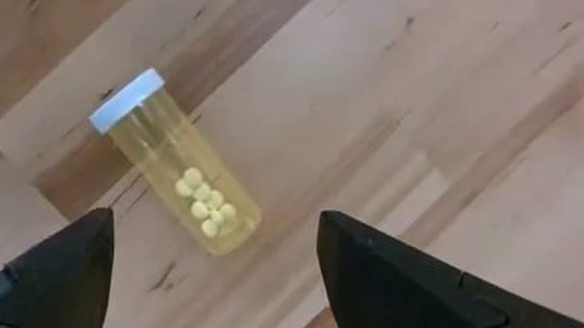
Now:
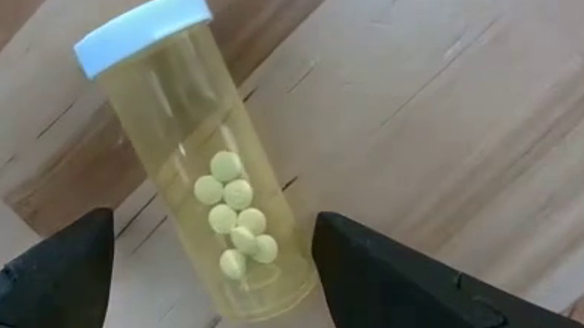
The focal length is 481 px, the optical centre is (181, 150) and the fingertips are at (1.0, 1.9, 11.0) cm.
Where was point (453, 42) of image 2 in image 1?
[314, 93]
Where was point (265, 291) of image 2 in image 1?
[226, 236]
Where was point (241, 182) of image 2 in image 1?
[204, 185]
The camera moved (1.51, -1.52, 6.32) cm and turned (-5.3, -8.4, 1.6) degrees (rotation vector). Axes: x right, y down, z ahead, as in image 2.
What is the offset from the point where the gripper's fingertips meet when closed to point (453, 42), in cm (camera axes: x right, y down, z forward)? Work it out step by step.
Match in image 1: (314, 93)
Lens distortion: small
Without the rotation = (314, 93) rotated by (5.3, 8.4, -1.6) degrees = (394, 38)
Parallax in x = 394 - 453 = -59 px
Pixels from centre = 394 - 181 = 213 px
Depth = (focal length × move right - pixels from centre × move ahead) / parallax = (481 × 1.51 - 213 × 6.32) / (-59) = (726.31 - 1346.16) / (-59) = -619.85 / (-59) = 10.5 cm
Right of the camera = (x - centre x) × depth / focal length = (453 - 181) × 10.5 / 481 = 5.9 cm
Down from the camera = (y - centre y) × depth / focal length = (42 - 150) × 10.5 / 481 = -2.4 cm
From the fingertips = (right, down, depth) - fingertips = (5.9, -2.4, 10.5) - (1.0, 1.9, 11.0) = (4.9, -4.3, -0.5) cm
Would the fingertips close on that exact spot? no
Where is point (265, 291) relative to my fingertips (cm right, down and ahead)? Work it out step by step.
Match in image 1: (226, 236)
Lens distortion: small
Without the rotation = (226, 236) rotated by (5.3, 8.4, -1.6) degrees = (300, 190)
Parallax in y = 190 - 291 = -101 px
Pixels from centre = 190 - 150 = 40 px
Depth = (focal length × move down - pixels from centre × move ahead) / parallax = (481 × (-1.52) - 40 × 6.32) / (-101) = (-731.12 - 252.8) / (-101) = -983.92 / (-101) = 9.7 cm
Right of the camera = (x - centre x) × depth / focal length = (265 - 181) × 9.7 / 481 = 1.7 cm
Down from the camera = (y - centre y) × depth / focal length = (291 - 150) × 9.7 / 481 = 2.8 cm
From the fingertips = (right, down, depth) - fingertips = (1.7, 2.8, 9.7) - (1.0, 1.9, 11.0) = (0.7, 0.9, -1.3) cm
Would the fingertips close on that exact spot? yes
